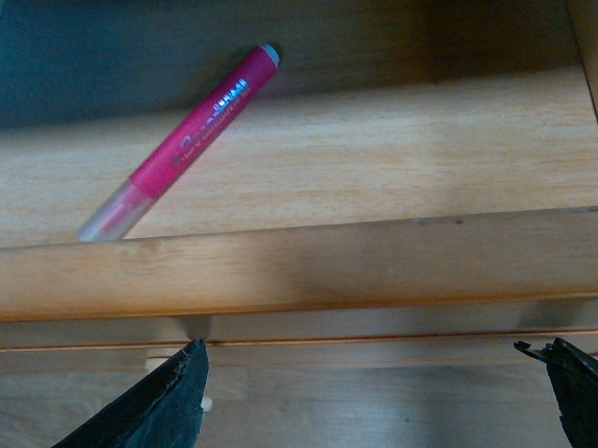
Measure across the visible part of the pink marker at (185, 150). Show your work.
Physical size ≈ 1.6 cm
Opposite edges: (169, 136), (195, 160)
Apparent size = √((195 − 169)² + (160 − 136)²) = 35 px
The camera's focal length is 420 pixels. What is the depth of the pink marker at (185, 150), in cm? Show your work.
Distance from the camera = focal length × physical size / apparent size = 420 × 1.6 / 35 = 19.2 cm
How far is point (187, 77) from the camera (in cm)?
21.9
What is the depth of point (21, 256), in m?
0.08
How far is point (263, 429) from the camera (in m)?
0.49
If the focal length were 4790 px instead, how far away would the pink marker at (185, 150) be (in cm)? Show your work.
Distance from the camera = focal length × physical size / apparent size = 4790 × 1.6 / 35 = 219.0 cm
